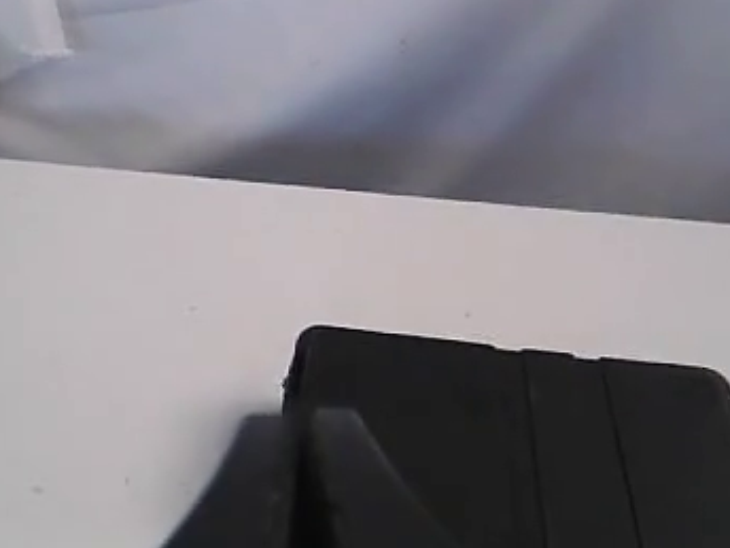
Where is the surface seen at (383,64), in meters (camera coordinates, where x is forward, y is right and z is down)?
(0.848, 0.014, -0.170)

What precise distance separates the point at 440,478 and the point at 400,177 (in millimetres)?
489

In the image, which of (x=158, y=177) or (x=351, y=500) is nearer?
(x=351, y=500)

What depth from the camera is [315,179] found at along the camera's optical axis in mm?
909

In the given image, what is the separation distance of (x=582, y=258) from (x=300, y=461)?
0.612 m

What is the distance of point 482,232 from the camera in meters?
0.713

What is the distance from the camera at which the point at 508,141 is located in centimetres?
90.0

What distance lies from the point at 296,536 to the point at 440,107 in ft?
2.606

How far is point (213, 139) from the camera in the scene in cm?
88.8

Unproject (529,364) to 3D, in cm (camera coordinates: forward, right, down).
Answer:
(52.0, 8.0, 4.4)

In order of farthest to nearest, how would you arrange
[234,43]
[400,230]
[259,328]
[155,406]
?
1. [234,43]
2. [400,230]
3. [259,328]
4. [155,406]

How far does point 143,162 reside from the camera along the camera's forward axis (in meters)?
0.907

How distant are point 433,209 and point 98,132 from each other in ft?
1.092

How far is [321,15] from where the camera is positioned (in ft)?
2.703

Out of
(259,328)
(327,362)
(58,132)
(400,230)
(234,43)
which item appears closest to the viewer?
(327,362)

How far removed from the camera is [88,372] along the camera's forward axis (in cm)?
56.8

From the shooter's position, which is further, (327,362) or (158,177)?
(158,177)

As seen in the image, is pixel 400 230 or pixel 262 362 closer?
pixel 262 362

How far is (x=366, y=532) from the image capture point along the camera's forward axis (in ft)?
0.293

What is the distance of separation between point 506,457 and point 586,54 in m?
0.480

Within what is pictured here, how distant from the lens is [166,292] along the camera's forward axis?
631mm

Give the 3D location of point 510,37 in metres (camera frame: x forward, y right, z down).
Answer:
(0.840, 0.115, -0.189)

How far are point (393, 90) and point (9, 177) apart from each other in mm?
318
